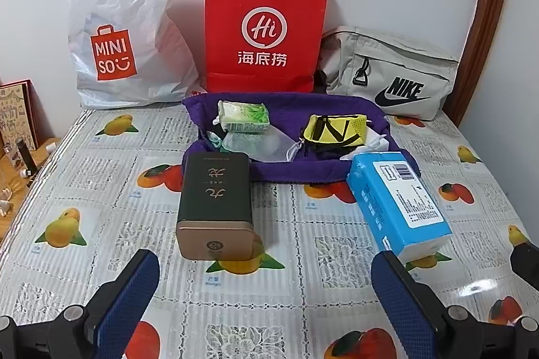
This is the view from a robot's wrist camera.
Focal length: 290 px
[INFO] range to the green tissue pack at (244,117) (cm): 42
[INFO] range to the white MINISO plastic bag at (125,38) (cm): 40
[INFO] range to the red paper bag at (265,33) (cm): 50
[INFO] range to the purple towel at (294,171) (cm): 40
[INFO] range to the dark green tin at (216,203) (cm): 30
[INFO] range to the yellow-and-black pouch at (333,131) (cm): 46
